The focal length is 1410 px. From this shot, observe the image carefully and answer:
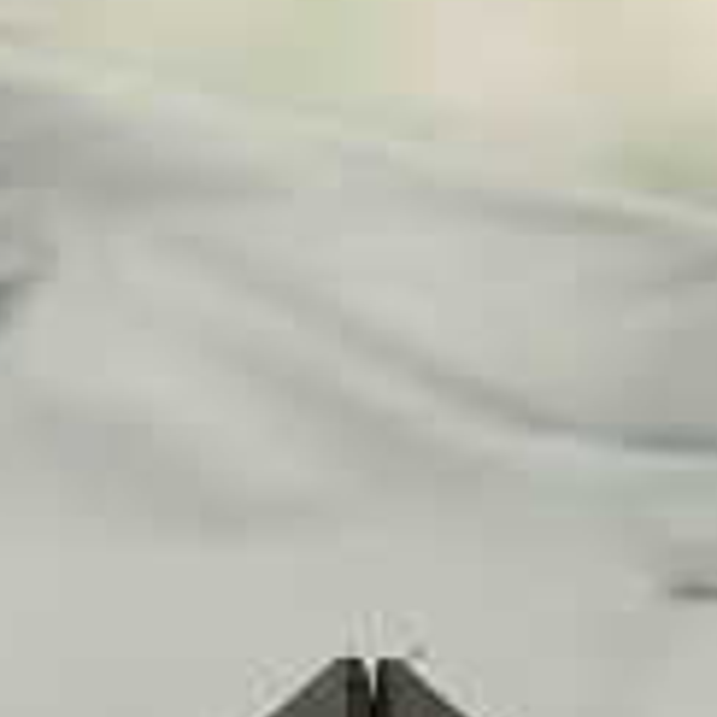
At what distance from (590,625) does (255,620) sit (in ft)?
0.310

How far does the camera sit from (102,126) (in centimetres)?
31.6

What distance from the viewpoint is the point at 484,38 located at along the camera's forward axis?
0.350m

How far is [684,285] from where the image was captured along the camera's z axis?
37.7 cm

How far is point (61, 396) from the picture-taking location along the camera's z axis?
31.7 centimetres

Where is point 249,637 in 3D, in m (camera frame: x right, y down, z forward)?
(-0.027, 0.068, 0.340)

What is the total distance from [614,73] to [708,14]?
1.27 inches

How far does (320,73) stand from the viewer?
0.335 metres

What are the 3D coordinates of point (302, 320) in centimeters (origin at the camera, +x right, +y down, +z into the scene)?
(-1.3, -0.9, 33.6)

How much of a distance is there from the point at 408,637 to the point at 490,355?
7.5 cm

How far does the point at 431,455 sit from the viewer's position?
0.353 metres

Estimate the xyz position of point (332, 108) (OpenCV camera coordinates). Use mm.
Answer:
(-6, -58, 337)

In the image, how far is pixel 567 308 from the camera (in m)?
0.364

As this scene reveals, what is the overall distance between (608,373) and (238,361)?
0.332 ft

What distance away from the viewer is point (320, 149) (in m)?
0.337

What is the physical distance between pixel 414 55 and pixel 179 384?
9.6 centimetres

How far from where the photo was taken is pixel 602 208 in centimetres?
36.6

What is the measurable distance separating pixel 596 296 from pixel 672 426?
43mm
